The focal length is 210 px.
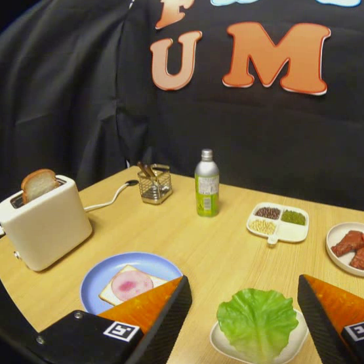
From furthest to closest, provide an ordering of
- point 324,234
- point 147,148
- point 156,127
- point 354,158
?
point 147,148, point 156,127, point 354,158, point 324,234

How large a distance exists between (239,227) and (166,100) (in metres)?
0.738

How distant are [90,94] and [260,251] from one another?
47.55 inches

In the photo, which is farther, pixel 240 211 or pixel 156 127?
pixel 156 127

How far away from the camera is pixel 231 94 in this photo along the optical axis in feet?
2.383

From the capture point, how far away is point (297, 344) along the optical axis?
18.7 cm

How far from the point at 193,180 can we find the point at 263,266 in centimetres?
50.3

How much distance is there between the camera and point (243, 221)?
0.546 meters

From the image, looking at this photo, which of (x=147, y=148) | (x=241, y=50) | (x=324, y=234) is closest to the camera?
(x=324, y=234)

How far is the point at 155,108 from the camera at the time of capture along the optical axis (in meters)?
1.009

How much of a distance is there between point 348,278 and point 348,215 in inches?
11.24

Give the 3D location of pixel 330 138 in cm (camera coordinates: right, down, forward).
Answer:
(46.6, -17.4, 55.9)

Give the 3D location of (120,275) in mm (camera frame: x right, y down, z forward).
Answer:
(-133, 199, 374)

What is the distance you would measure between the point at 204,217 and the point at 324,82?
615mm

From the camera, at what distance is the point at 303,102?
0.573 m

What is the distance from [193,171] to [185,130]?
0.716 ft

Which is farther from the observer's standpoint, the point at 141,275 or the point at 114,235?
the point at 114,235

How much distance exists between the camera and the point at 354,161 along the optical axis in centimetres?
53.4

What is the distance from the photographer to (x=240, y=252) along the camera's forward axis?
17.16 inches

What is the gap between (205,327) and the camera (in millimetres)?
269

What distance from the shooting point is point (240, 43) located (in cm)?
61.9

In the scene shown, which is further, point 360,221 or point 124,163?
point 124,163

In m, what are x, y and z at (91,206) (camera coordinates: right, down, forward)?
(-0.313, 0.089, 0.688)
